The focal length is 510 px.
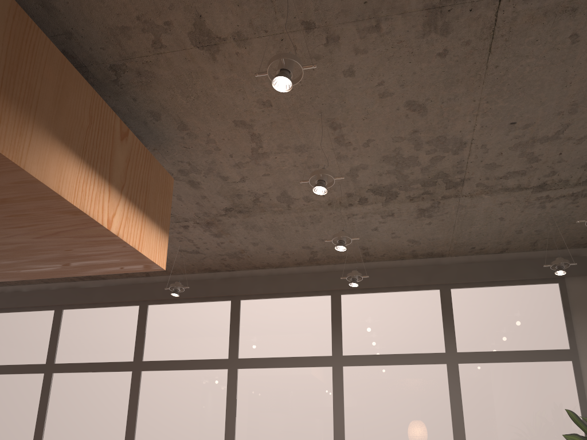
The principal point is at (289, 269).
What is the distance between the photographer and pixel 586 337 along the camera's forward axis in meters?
4.31

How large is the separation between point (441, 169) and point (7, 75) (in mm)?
2483

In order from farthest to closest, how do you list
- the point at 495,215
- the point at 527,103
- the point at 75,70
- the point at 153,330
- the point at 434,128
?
the point at 153,330 > the point at 495,215 > the point at 434,128 > the point at 527,103 > the point at 75,70

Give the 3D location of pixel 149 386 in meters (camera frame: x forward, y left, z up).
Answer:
(5.03, 1.39, -1.17)

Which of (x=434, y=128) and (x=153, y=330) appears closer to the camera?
(x=434, y=128)

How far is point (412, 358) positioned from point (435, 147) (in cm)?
218

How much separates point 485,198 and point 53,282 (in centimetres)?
457

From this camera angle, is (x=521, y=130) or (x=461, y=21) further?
(x=521, y=130)

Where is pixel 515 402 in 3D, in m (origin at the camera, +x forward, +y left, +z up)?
(4.26, -1.90, -1.12)

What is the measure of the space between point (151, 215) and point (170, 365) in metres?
2.71

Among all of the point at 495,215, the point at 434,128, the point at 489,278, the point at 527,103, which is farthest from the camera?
the point at 489,278

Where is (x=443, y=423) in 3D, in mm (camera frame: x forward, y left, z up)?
(4336, -1315, -1320)

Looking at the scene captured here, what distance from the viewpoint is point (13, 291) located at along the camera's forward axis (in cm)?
578

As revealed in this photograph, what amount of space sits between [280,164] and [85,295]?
10.7ft

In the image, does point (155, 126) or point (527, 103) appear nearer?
point (527, 103)

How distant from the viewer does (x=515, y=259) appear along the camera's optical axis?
4651 millimetres

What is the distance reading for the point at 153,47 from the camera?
2.28 metres

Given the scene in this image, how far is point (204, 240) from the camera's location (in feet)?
14.6

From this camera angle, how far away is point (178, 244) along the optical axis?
4.55 metres

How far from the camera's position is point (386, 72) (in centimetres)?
242

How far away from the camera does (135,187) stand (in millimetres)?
2549

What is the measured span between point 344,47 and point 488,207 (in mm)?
2029

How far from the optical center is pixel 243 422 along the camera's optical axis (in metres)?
4.71
